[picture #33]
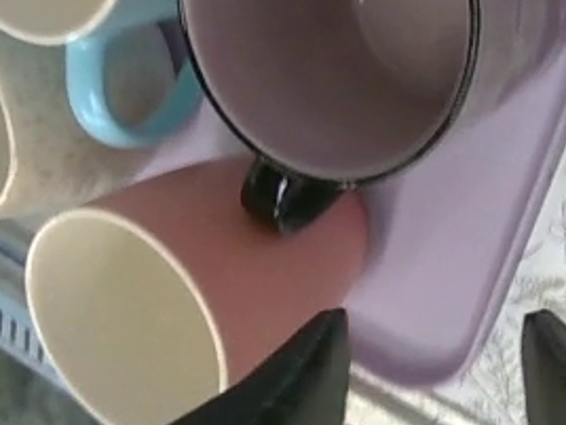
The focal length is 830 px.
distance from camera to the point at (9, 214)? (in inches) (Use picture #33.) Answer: 12.8 in
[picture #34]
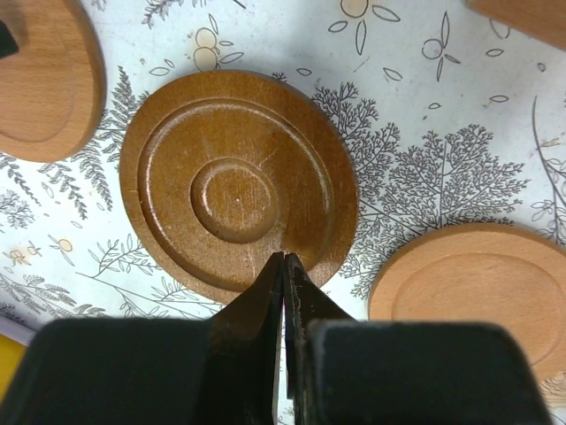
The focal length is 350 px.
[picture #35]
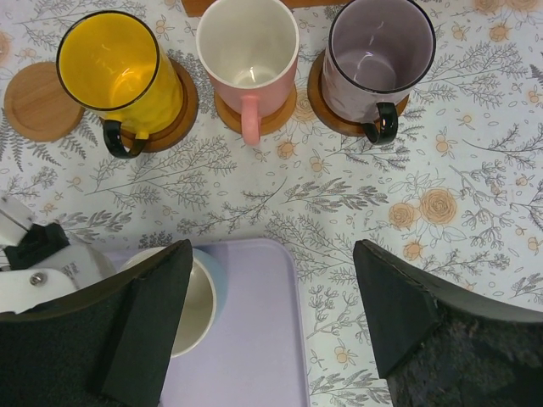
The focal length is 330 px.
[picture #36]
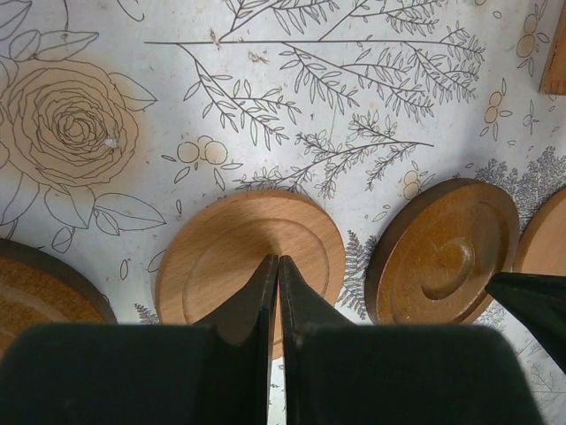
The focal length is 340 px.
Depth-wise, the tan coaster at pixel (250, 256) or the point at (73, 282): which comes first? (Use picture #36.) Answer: the point at (73, 282)
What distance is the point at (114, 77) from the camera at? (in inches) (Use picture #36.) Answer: 4.4 in
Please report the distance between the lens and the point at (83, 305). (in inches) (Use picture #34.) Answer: 8.6 in
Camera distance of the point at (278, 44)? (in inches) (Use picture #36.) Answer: 5.0 in
